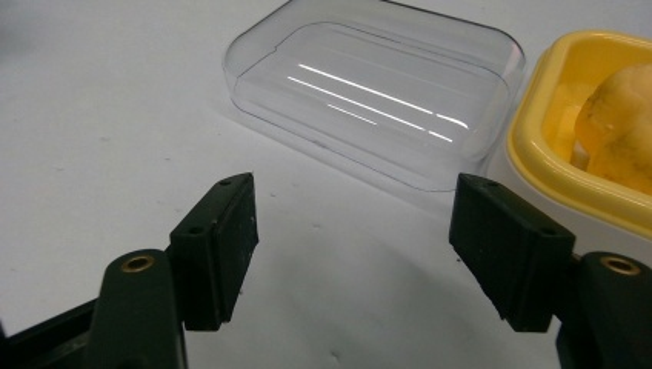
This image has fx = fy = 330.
Which of the spot at 468,297 or the spot at 440,25 is the shorter distance from the camera?
Answer: The spot at 468,297.
Judging from the image, how far is the yellow tray seen at 554,165 from the spot at 440,25, in meters?
Answer: 0.148m.
At what distance from the camera does the yellow tray seen at 554,165 appear, in meters?
Answer: 0.096m.
Please report the distance between the lens and the spot at 229,57. Answer in meters.
Answer: 0.193m.
Which one is less deep in the scene, the spot at 609,114 or the spot at 271,142?
Answer: The spot at 609,114.
